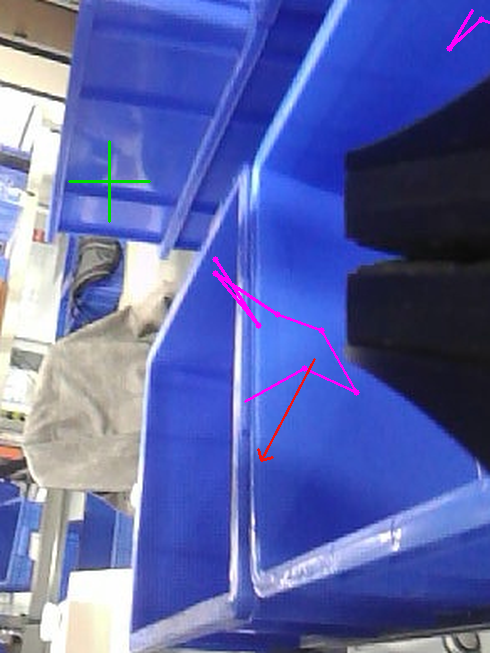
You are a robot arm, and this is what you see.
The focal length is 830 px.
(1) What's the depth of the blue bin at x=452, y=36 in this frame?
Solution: Around 517 mm
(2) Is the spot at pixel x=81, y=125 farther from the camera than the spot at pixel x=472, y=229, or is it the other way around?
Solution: The spot at pixel x=81, y=125
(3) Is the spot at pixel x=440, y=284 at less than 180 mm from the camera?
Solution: Yes
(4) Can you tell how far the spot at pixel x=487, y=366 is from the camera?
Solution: Around 90 mm
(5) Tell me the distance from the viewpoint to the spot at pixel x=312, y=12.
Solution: Around 746 mm
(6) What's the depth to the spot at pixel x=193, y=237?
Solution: Around 1138 mm
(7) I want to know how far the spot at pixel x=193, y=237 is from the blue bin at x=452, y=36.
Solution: Around 655 mm
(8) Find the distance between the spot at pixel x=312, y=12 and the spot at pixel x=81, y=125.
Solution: Around 313 mm
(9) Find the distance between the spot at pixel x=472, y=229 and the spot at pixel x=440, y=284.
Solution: Around 8 mm
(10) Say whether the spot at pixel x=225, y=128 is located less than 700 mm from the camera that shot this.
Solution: No
